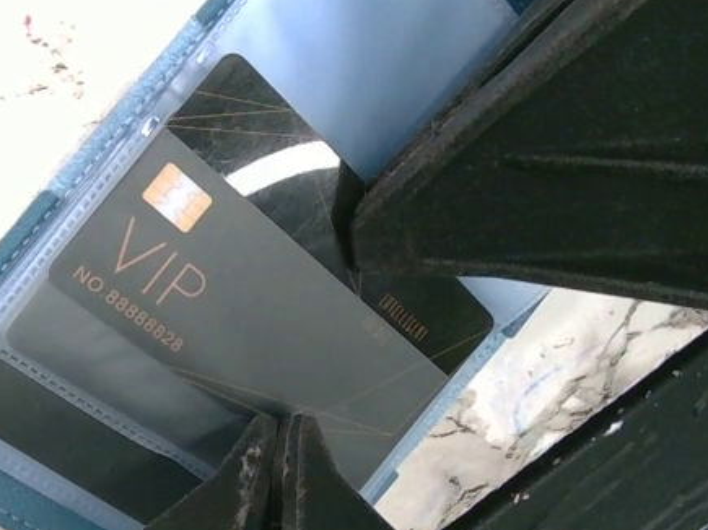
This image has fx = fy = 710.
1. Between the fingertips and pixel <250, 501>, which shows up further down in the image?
pixel <250, 501>
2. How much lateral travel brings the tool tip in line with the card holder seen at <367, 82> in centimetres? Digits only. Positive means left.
-2
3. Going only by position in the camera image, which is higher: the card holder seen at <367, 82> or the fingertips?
the card holder seen at <367, 82>
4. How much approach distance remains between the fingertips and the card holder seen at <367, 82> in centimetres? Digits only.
5
